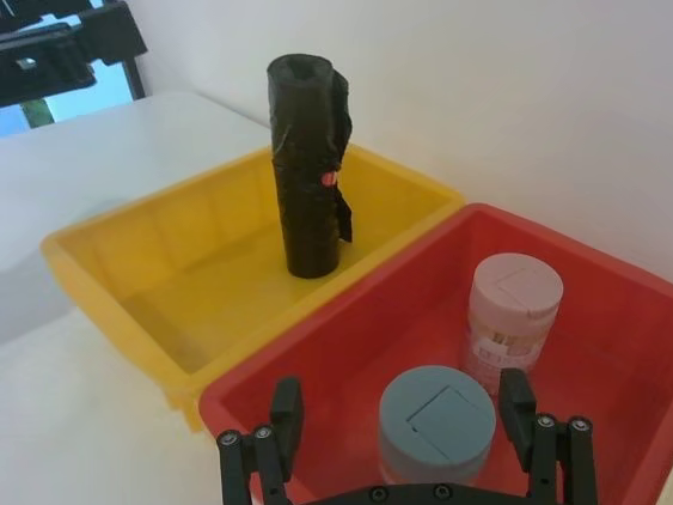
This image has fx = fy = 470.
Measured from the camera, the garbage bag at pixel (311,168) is 0.31 m away.
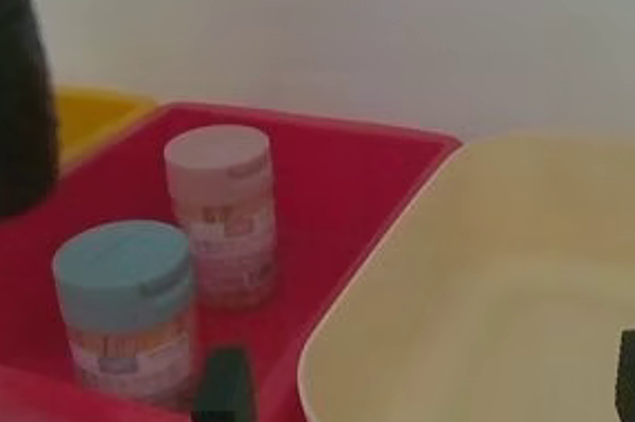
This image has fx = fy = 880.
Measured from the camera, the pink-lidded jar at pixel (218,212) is 0.40 m away.
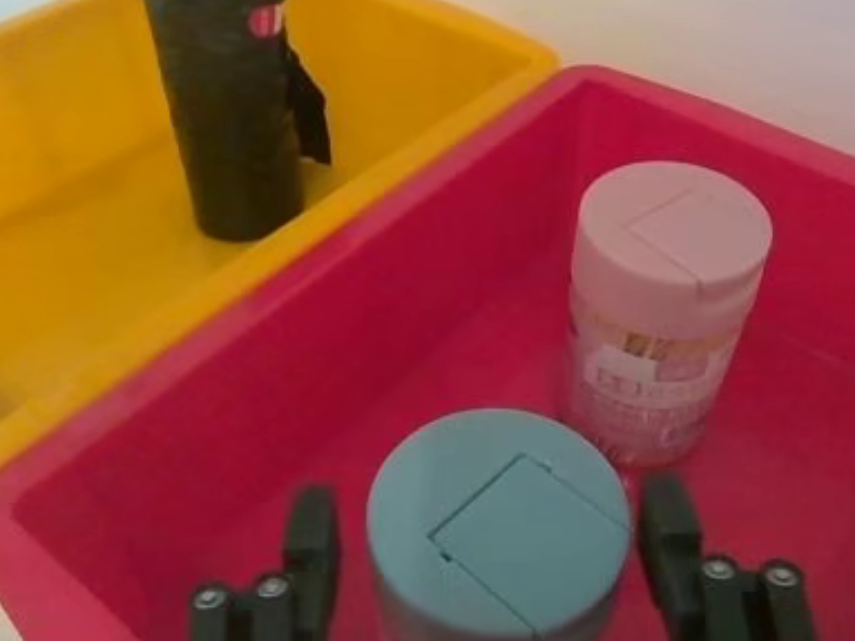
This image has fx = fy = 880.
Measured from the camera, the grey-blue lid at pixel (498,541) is 0.16 m away.
